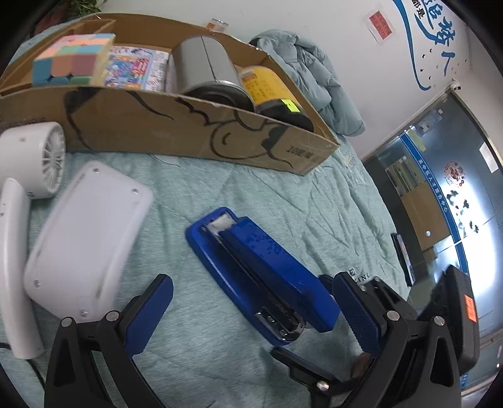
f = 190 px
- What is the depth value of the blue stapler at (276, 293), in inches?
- Around 5.9 inches
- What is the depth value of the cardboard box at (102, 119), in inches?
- Around 4.4 inches
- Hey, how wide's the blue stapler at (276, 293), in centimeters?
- Around 6.3 centimeters
